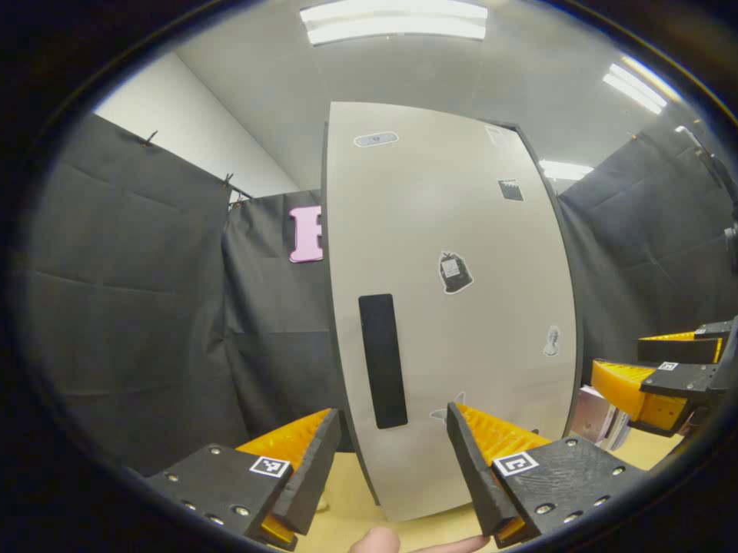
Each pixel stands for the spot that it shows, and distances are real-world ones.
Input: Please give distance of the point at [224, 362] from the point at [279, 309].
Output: 0.41 m.
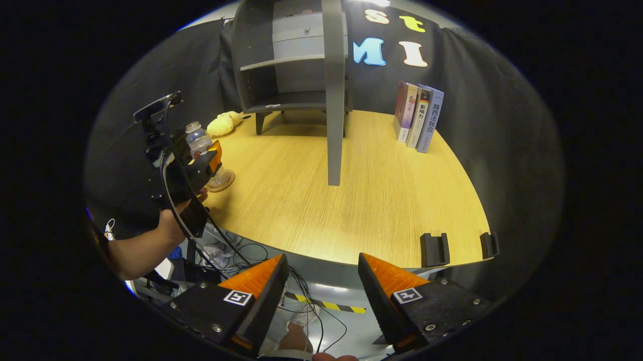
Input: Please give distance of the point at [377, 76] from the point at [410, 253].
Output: 1.00 m.
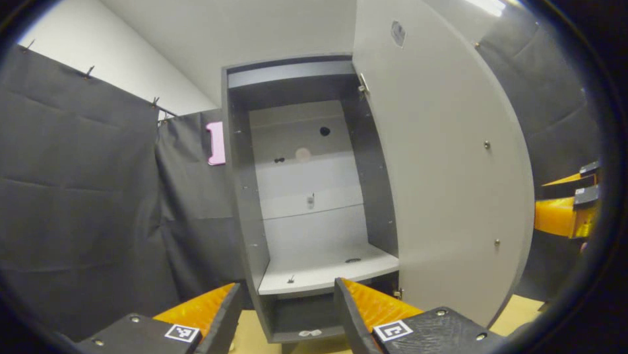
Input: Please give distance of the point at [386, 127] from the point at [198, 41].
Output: 2.81 m.
